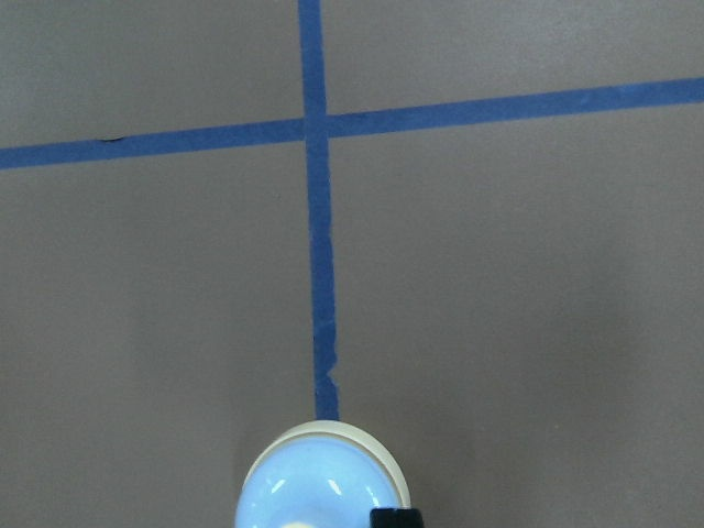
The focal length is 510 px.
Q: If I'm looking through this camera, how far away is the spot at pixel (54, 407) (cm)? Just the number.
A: 22.3
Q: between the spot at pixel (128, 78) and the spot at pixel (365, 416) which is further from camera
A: spot at pixel (128, 78)
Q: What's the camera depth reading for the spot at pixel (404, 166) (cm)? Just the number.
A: 21.1
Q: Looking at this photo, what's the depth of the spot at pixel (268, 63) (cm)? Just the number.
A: 22.5
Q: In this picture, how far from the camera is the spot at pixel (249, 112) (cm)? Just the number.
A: 22.4
